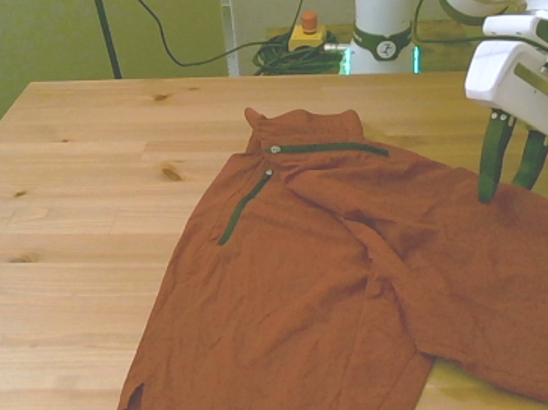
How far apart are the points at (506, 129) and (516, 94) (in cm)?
4.0
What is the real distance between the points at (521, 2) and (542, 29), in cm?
7.4
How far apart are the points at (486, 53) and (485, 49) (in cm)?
0.7
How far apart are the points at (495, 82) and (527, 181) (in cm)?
14.8
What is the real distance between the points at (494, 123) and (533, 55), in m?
0.085
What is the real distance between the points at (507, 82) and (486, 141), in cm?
7.3
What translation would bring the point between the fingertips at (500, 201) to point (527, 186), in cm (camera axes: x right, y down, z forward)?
3.6, -1.6, 1.2
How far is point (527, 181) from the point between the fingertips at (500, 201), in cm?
4.5
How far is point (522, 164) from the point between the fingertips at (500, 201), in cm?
5.9
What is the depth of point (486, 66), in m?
0.633
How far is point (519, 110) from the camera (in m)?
0.654
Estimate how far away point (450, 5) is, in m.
0.783
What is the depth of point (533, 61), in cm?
65.4
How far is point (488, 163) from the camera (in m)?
0.661
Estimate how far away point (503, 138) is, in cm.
65.3
